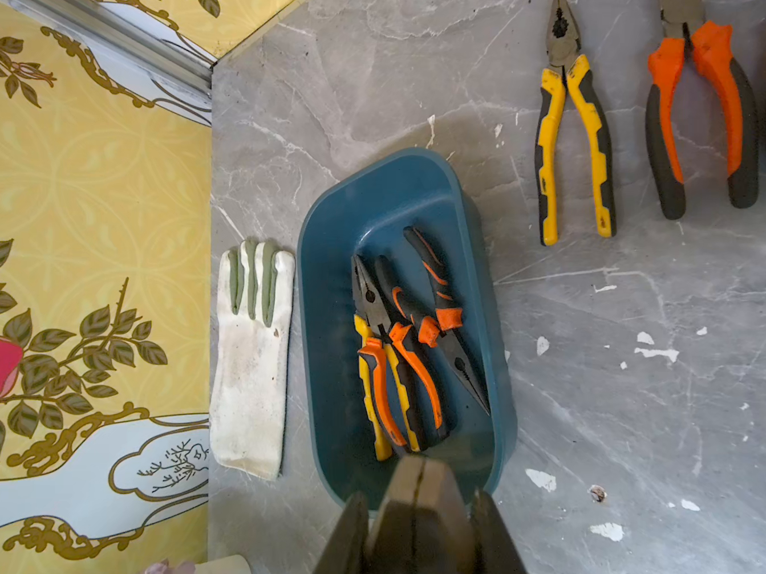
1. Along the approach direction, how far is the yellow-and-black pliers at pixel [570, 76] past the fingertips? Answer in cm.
25.0
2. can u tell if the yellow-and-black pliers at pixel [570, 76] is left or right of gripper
right
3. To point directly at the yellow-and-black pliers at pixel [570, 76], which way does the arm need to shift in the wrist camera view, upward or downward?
up
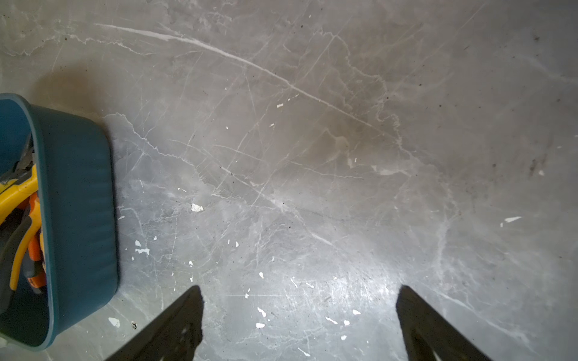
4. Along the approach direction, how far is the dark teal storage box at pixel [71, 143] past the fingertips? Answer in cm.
14.0
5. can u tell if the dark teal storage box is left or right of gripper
left
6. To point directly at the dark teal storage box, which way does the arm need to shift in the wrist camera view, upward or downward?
up
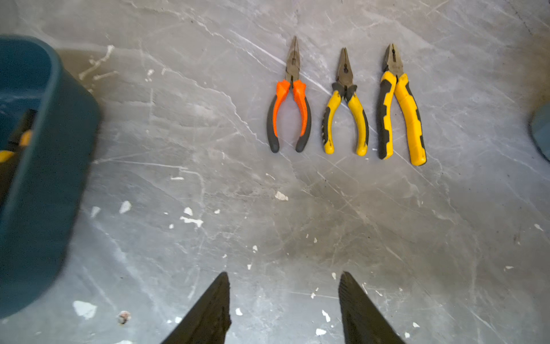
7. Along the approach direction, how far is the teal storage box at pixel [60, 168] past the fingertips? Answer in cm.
9.4
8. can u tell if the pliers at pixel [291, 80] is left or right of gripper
right
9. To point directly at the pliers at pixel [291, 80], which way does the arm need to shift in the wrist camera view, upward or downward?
up
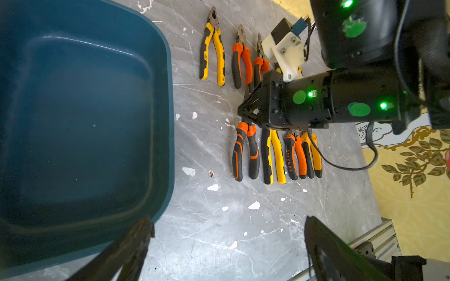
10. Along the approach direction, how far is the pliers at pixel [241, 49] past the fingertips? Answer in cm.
33.6
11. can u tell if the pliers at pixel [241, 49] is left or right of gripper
right
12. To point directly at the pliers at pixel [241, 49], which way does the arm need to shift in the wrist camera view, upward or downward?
up
